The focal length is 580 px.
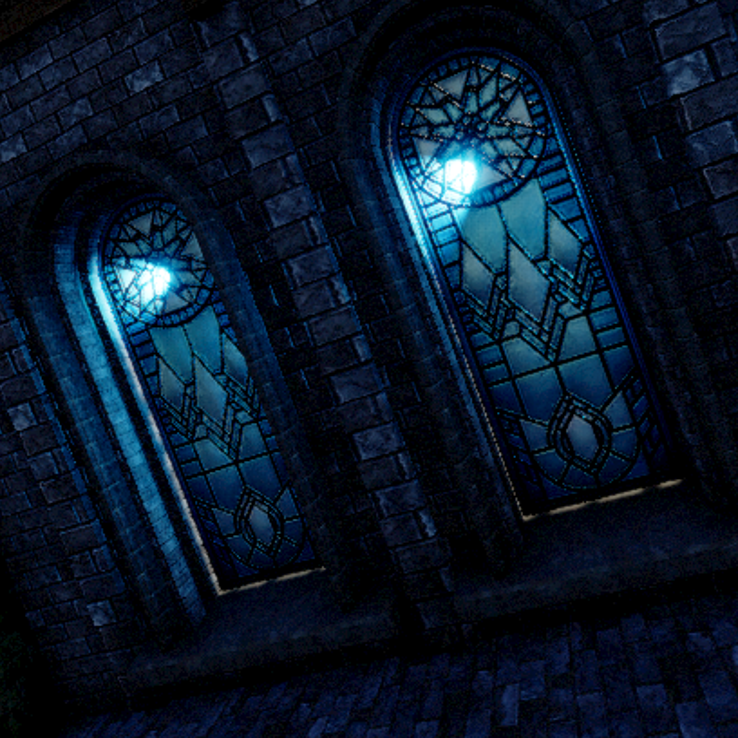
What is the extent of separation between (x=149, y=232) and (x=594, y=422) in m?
4.18

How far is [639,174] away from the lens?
3508 millimetres

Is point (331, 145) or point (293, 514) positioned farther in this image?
point (293, 514)

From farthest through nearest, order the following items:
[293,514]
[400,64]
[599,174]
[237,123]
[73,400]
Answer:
[293,514]
[73,400]
[237,123]
[400,64]
[599,174]

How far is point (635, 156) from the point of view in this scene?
140 inches

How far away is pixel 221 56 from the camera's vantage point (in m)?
4.22

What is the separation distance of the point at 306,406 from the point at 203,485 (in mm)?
1597

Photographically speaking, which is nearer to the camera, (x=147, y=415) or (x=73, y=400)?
(x=73, y=400)

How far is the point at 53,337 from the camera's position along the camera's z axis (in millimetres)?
5041

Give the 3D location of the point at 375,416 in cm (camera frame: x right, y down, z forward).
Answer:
(6, 35, 457)

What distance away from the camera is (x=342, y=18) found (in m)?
3.98

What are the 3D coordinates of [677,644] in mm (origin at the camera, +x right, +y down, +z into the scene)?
(2070, 1816, 4006)

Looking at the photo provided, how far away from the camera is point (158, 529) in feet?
17.7

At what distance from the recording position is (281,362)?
4753 millimetres

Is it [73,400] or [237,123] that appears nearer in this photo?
[237,123]

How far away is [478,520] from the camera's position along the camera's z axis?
4.33 meters

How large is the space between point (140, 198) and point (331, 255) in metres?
2.06

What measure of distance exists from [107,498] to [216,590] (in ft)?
4.68

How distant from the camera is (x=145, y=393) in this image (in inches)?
222

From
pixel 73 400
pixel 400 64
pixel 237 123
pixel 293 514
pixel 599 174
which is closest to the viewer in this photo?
pixel 599 174

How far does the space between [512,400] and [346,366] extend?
139 cm

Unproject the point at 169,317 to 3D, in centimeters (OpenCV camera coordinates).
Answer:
(-182, -50, 538)

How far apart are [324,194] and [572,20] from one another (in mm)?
2068
